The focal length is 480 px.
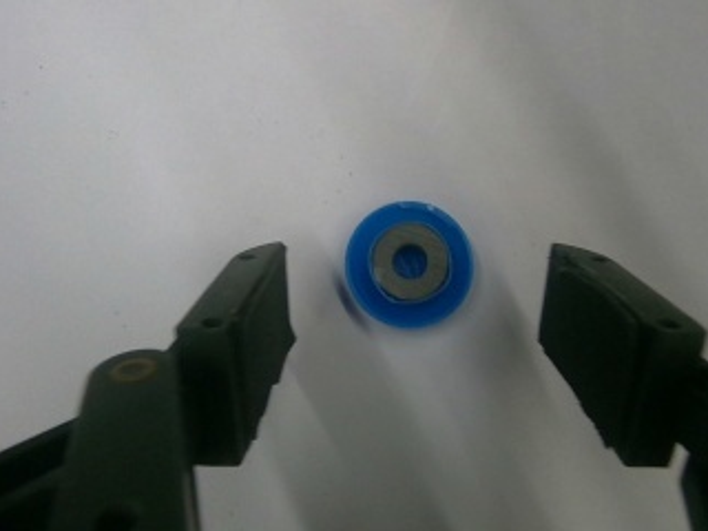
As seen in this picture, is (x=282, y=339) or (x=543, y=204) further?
(x=543, y=204)

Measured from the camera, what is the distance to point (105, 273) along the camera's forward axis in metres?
0.12

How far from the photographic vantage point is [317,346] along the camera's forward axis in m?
0.12

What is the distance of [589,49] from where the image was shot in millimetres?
123

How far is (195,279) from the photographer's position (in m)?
0.12

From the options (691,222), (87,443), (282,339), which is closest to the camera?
(87,443)

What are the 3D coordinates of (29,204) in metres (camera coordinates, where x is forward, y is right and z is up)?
(0.120, -0.079, 0.015)

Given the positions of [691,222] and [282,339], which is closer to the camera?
[282,339]

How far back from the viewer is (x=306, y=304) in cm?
11.6

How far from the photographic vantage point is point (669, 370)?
6.6cm

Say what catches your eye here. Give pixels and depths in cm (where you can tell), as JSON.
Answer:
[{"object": "worktop", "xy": [76, 133], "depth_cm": 12.2}, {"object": "blue ring", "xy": [412, 266]}]

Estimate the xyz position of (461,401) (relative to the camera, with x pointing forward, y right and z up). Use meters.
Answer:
(0.112, 0.025, -0.032)

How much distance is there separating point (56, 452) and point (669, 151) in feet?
0.47

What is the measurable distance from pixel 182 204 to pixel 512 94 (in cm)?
8.8

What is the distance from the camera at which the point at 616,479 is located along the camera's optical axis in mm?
109

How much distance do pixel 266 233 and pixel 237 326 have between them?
5.1 centimetres

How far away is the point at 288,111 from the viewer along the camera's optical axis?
122mm

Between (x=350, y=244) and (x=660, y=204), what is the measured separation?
8.0 centimetres
